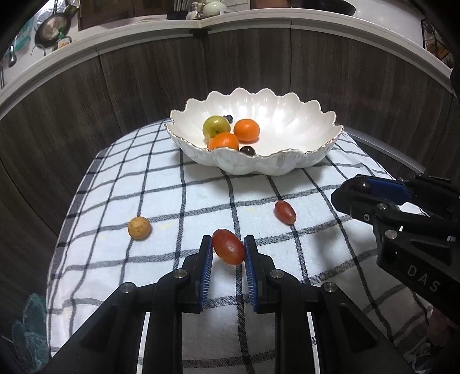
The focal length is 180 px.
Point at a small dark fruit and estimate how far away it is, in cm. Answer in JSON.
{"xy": [249, 150], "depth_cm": 23.8}
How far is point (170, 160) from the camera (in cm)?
28.8
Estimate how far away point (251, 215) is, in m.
0.199
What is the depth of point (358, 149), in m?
0.273
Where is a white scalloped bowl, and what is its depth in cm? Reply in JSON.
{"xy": [297, 134], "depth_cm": 30.7}
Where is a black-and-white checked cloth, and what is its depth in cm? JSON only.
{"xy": [143, 175], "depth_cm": 26.4}
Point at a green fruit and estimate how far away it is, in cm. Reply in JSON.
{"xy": [216, 125], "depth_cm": 27.5}
